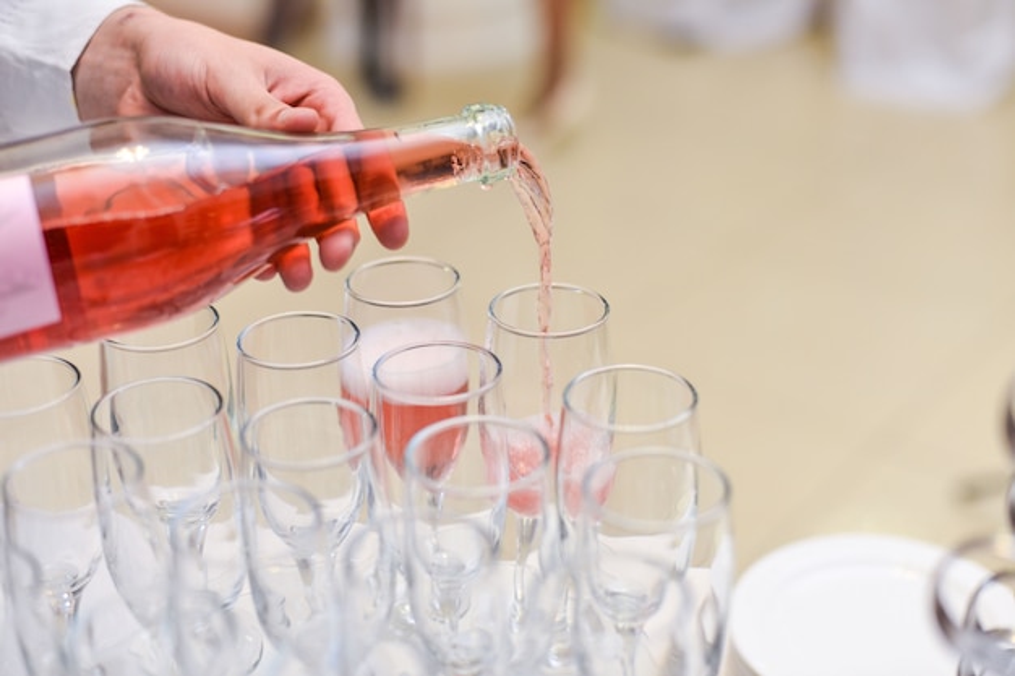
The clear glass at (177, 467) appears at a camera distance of 870mm.
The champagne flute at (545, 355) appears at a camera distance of 949mm.
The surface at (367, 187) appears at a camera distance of 973mm.
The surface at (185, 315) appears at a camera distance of 980mm.
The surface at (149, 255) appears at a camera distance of 943mm.
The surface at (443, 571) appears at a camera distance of 832mm.
